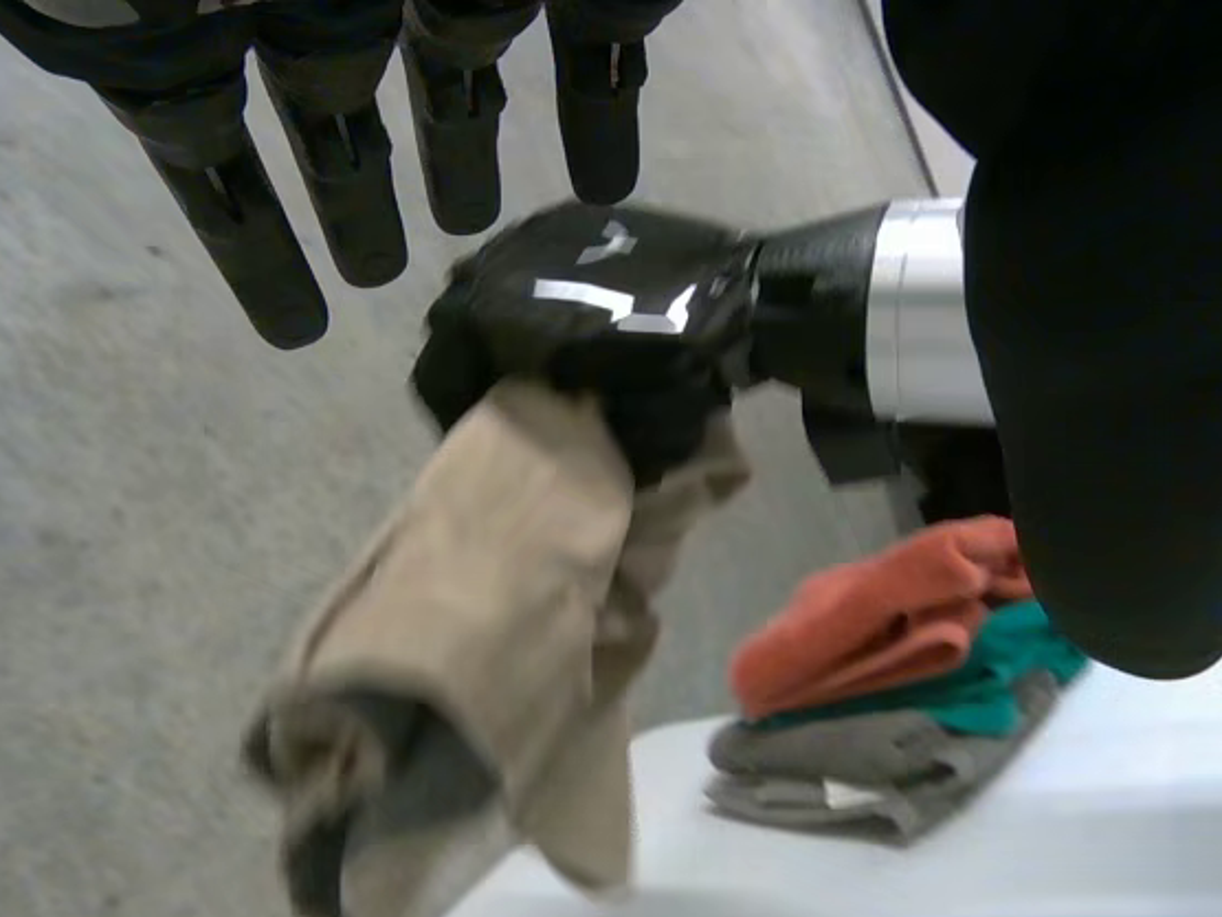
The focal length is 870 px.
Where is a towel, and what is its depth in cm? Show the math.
Pixel: (886, 621)
Opposite edges: (858, 563), (898, 684)
Apparent size = sqrt((898 - 858)**2 + (684 - 563)**2) = 127 px
Actual size ~ 8.6 cm
Depth = focal length * actual size / apparent size = 870 * 8.6 / 127 = 58.9 cm
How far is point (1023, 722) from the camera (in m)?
0.587
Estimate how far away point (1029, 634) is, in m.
0.584
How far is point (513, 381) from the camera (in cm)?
29.0
